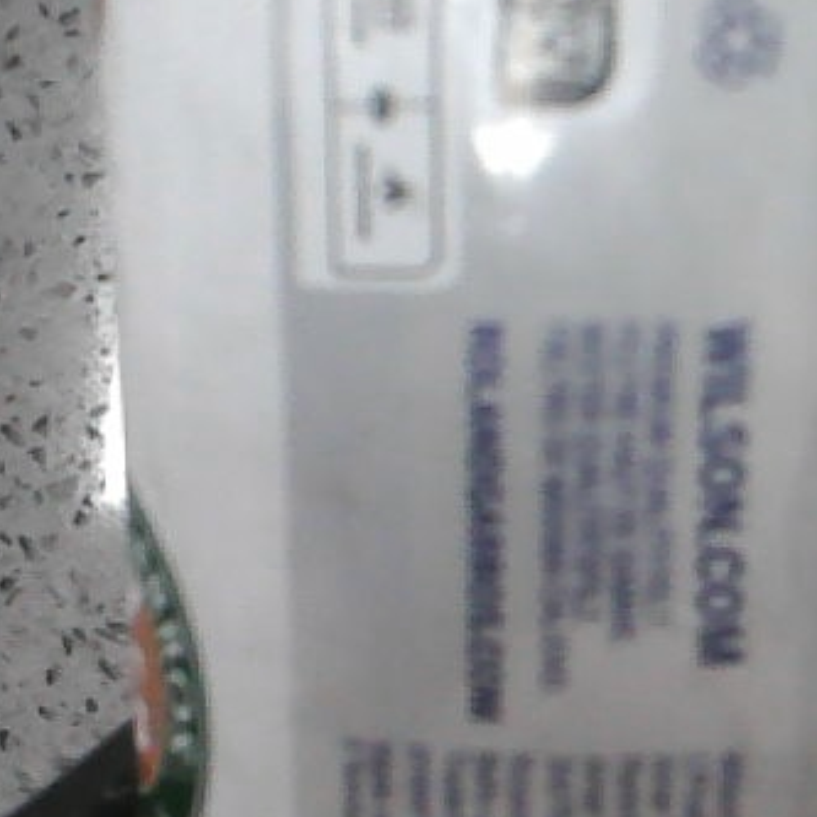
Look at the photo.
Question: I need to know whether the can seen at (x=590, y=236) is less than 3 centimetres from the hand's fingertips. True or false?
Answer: false

